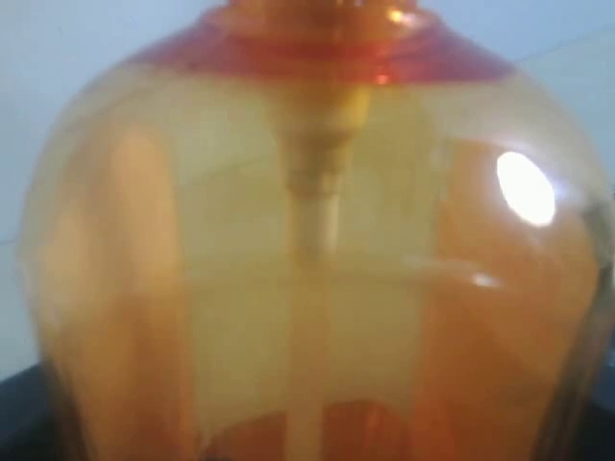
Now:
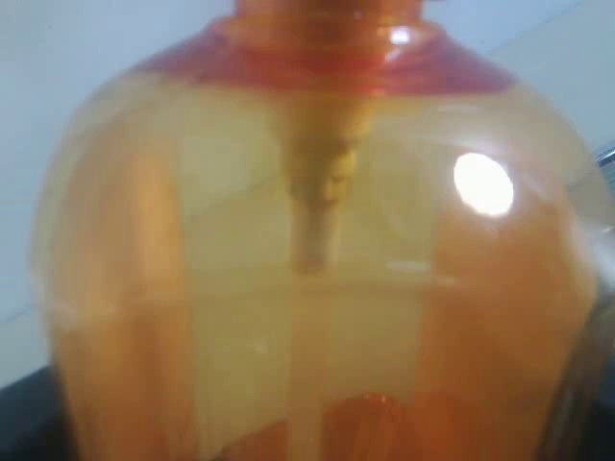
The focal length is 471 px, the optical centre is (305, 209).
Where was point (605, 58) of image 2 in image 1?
[576, 98]
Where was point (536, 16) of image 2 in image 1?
[516, 48]
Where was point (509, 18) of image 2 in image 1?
[493, 45]
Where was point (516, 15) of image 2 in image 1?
[499, 43]
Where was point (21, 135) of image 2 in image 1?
out of view
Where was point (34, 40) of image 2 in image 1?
out of view
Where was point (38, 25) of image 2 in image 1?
out of view
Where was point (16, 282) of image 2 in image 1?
out of view
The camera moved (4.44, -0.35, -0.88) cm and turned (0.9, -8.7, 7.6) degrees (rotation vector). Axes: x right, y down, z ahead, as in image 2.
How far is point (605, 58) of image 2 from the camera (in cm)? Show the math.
In image 1: (576, 98)
Lens distortion: small
With the camera's turn undone = (576, 98) rotated by (-0.9, 8.7, -7.6) degrees = (660, 51)
Disparity in x = 660 − 605 = 55 px
Pixels from centre = 660 − 305 = 355 px
Depth = (focal length × move right − pixels from centre × move ahead) ÷ disparity = (471 × 4.44 − 355 × (-0.88)) ÷ 55 = (2091.24 − (-312.4)) ÷ 55 = 2403.64 ÷ 55 = 43.7 cm
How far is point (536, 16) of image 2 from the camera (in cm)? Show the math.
In image 1: (516, 48)
Lens distortion: small
With the camera's turn undone = (516, 48) rotated by (-0.9, 8.7, -7.6) degrees = (582, 10)
Disparity in x = 582 − 536 = 46 px
Pixels from centre = 582 − 305 = 277 px
Depth = (focal length × move right − pixels from centre × move ahead) ÷ disparity = (471 × 4.44 − 277 × (-0.88)) ÷ 46 = (2091.24 − (-243.76)) ÷ 46 = 2335 ÷ 46 = 50.8 cm
